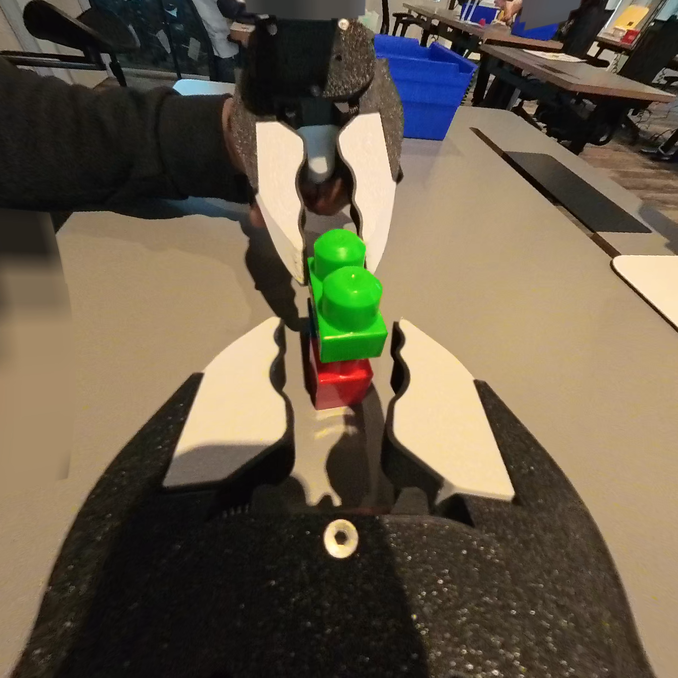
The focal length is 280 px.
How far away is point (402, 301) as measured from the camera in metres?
0.25

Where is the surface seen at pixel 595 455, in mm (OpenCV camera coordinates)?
(166, 75, 184)

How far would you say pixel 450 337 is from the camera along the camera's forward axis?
0.767 ft

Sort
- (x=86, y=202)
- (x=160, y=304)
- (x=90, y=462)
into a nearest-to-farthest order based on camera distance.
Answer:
(x=90, y=462), (x=160, y=304), (x=86, y=202)

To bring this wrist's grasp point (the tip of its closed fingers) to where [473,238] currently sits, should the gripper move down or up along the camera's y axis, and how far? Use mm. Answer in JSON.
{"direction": "up", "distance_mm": 105}

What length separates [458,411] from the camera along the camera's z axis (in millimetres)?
78

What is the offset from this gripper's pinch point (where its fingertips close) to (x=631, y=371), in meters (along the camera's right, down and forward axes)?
(0.238, 0.037, 0.088)

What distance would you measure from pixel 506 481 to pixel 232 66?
7.794ft

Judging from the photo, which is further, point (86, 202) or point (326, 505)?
point (86, 202)

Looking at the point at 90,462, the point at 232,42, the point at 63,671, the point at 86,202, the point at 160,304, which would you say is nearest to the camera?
the point at 63,671

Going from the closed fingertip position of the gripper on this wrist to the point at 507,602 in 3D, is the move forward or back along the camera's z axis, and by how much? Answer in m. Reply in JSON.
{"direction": "back", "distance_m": 0.101}

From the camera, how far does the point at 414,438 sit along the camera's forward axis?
0.07 m

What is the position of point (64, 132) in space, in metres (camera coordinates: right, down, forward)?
(-0.224, -0.169, 0.233)

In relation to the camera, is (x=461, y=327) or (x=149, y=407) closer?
(x=149, y=407)

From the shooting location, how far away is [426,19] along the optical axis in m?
3.24

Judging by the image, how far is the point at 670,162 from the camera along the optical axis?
10.671 ft

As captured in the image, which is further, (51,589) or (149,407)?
(149,407)

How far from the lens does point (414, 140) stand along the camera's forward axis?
0.51 metres

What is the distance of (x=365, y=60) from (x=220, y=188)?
0.552 feet

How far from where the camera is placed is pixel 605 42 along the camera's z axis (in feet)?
11.28

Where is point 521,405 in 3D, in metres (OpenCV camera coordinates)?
(0.129, 0.047, 0.201)

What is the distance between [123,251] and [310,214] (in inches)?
7.29

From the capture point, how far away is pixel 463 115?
63.6cm

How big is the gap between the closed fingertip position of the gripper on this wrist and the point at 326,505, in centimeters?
10.0

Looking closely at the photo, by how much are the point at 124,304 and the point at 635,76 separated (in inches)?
143.46

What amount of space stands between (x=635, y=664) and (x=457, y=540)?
25 millimetres

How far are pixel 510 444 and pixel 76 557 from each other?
0.09 meters
